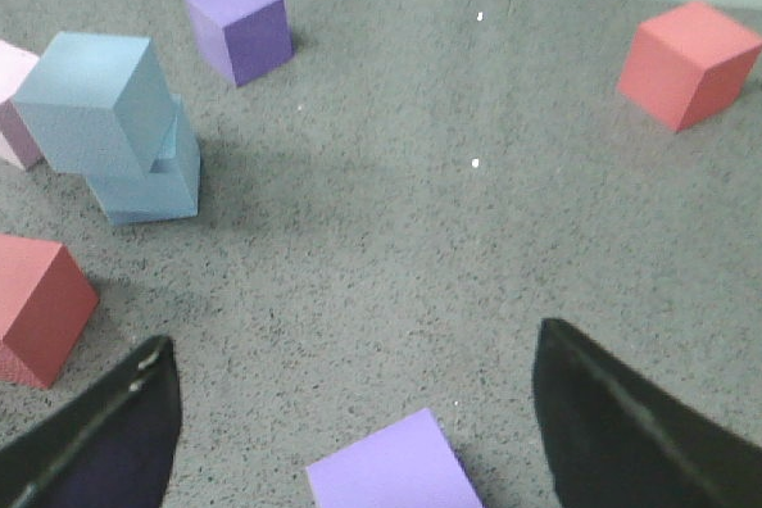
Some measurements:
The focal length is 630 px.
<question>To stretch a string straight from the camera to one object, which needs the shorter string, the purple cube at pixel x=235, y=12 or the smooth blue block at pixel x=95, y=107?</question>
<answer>the smooth blue block</answer>
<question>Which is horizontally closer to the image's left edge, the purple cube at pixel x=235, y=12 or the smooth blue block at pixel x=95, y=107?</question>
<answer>the smooth blue block</answer>
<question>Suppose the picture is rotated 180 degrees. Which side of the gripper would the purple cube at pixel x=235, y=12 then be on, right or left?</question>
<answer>right</answer>
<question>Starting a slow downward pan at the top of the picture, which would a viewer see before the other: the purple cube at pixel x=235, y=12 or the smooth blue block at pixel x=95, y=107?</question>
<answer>the purple cube</answer>
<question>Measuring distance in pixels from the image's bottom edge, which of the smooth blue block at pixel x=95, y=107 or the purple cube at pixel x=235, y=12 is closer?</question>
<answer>the smooth blue block</answer>
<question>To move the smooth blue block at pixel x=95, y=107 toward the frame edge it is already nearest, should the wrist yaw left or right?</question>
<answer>right</answer>
